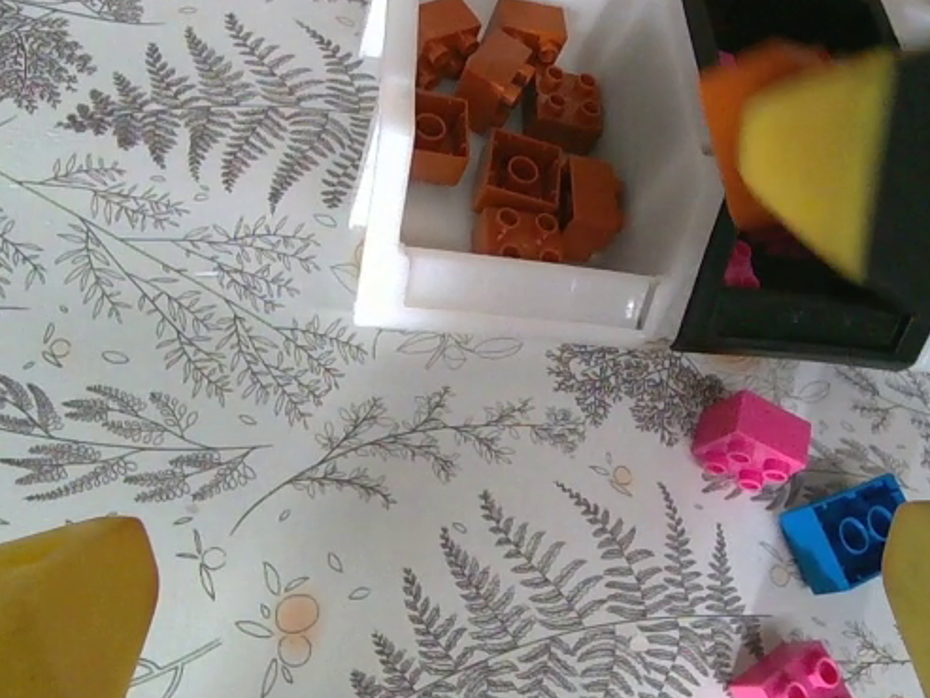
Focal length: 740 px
Q1. If a robot mixed up left and right and fetched what it thought was the left one of the orange-brown brick at pixel [504, 231] and the pink brick at pixel [751, 442] in this image, which would it bring, the pink brick at pixel [751, 442] or the orange-brown brick at pixel [504, 231]?
A1. the pink brick

Q2. To push the blue lego at pixel [834, 536] toward the orange-brown brick at pixel [504, 231], which side of the blue lego at pixel [834, 536] does my hand go on, right or left, from the camera's view?
A2. right

Q3. Suppose a hand presses on the camera-view right side of the blue lego at pixel [834, 536] and shoves it sideways; will the blue lego at pixel [834, 536] go toward the gripper or away from the gripper?
A3. toward the gripper

